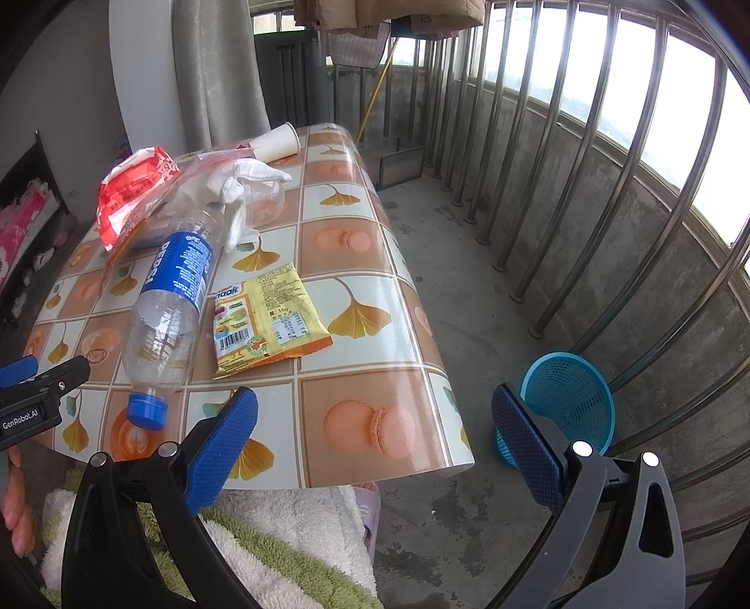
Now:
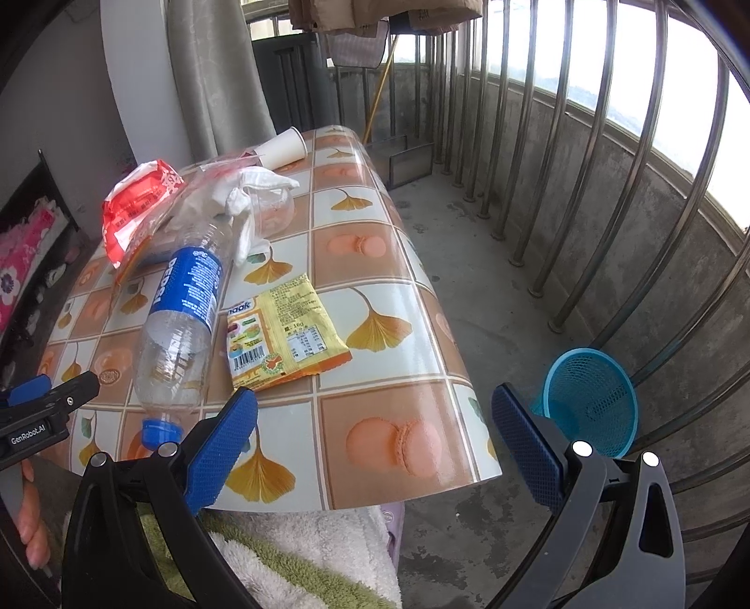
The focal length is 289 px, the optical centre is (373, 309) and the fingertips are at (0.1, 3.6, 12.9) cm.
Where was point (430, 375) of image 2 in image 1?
[407, 362]
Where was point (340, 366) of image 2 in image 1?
[321, 350]
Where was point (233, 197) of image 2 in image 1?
[228, 186]
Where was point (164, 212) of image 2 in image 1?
[159, 197]
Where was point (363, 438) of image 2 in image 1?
[341, 419]
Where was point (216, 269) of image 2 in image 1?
[207, 254]
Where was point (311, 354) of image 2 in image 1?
[294, 337]
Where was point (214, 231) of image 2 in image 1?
[207, 218]
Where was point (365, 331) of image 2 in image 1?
[347, 319]
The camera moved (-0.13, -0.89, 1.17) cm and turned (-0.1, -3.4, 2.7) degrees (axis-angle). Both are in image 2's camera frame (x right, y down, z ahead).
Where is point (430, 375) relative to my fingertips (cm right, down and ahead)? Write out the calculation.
Match in image 1: (407, 362)
Lens distortion: small
With the camera's turn undone = (407, 362) rotated by (0.1, 3.4, -2.7) degrees = (427, 360)
Shift in y = 360 - 375 = -15 px
Pixels from centre = 360 - 309 = 51 px
Depth = (focal length * move down - pixels from centre * move ahead) / shift = (289 * (-0.89) - 51 * 1.17) / (-15) = (-257.21 - 59.67) / (-15) = -316.88 / (-15) = 21.1 cm
Right of the camera ~ 4.3 cm
Down from the camera ~ 5.0 cm
From the fingertips = (right, down, depth) - fingertips = (4.3, 5.0, 21.1) - (0.1, 3.6, 12.9) = (4.2, 1.4, 8.2) cm
Is that point where the fingertips would close? no
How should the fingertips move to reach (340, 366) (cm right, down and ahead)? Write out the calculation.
Match in image 1: (321, 350)
Lens distortion: small
With the camera's turn undone = (321, 350) rotated by (0.1, 3.4, -2.7) degrees = (340, 351)
Shift in y = 351 - 366 = -15 px
Pixels from centre = 351 - 309 = 42 px
Depth = (focal length * move down - pixels from centre * move ahead) / shift = (289 * (-0.89) - 42 * 1.17) / (-15) = (-257.21 - 49.14) / (-15) = -306.35 / (-15) = 20.4 cm
Right of the camera = (x - centre x) * depth / focal length = (340 - 373) * 20.4 / 289 = -2.3 cm
Down from the camera = (y - centre y) * depth / focal length = (366 - 309) * 20.4 / 289 = 4.0 cm
From the fingertips = (right, down, depth) - fingertips = (-2.3, 4.0, 20.4) - (0.1, 3.6, 12.9) = (-2.4, 0.4, 7.5) cm
Is that point where the fingertips would close? no
